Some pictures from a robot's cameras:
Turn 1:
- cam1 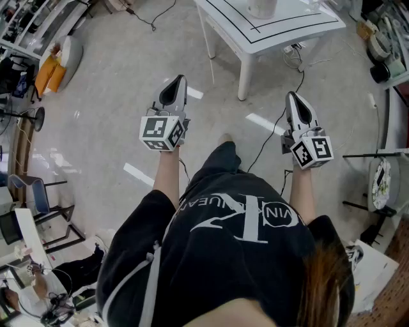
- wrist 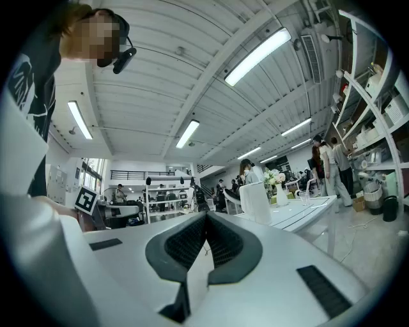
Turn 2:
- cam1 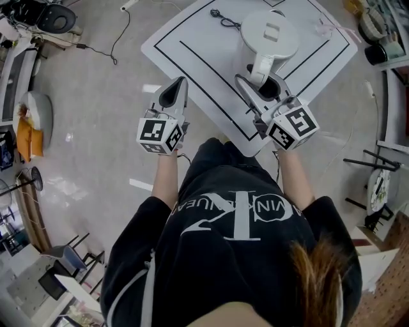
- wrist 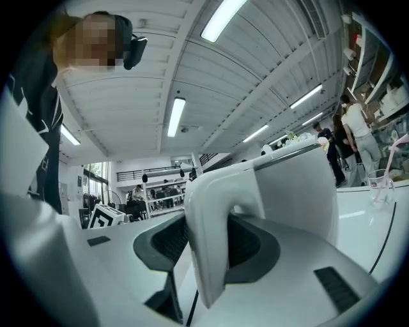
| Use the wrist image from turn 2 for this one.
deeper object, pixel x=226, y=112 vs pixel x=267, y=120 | Pixel x=267, y=120 |
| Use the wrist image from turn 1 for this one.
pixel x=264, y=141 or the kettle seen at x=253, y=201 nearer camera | The kettle seen at x=253, y=201 |
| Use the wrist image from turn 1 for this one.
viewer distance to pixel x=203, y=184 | 5.98 m |
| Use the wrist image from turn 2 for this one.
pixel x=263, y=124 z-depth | 3.64 m |
